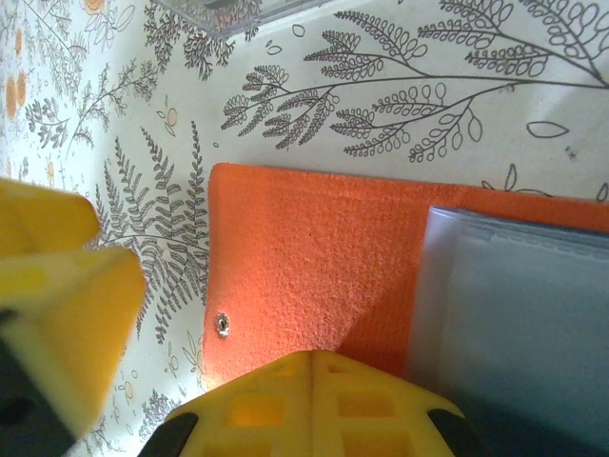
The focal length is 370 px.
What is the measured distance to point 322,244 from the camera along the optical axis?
95mm

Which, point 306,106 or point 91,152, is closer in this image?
point 306,106

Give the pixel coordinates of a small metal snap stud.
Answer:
[221,324]

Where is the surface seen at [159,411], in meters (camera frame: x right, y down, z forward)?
(-0.070, 0.087, 0.174)

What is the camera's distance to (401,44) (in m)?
0.09

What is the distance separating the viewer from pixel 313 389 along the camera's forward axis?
0.07 m

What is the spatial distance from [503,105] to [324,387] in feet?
0.21

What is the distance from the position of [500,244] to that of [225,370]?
101 millimetres

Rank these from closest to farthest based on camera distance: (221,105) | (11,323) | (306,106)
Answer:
1. (11,323)
2. (306,106)
3. (221,105)

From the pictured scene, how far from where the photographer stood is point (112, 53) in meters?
0.19

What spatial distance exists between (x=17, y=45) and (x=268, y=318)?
0.36m

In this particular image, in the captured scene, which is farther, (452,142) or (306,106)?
(306,106)

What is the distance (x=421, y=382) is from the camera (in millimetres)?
79

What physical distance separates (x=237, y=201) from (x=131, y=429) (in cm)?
15.7

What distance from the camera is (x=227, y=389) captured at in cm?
7.1

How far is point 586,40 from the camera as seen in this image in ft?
0.20

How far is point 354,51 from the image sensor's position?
0.09 meters

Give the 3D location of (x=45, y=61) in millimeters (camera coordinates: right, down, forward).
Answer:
(-190, -121, 266)

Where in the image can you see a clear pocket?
(504, 314)
